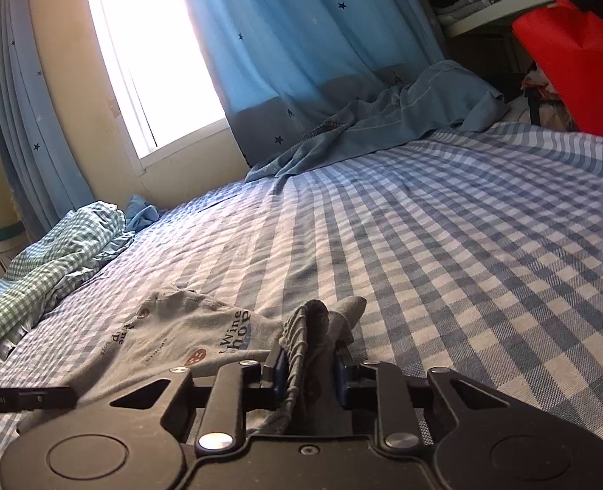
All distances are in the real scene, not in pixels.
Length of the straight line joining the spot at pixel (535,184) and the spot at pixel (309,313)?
A straight line from the spot at pixel (535,184) to the spot at pixel (309,313) would be 14 in long.
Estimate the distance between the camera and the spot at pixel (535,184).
Along the camera's viewing axis, the spot at pixel (535,184) is 12 in out.
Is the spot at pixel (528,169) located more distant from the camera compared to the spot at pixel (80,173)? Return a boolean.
False
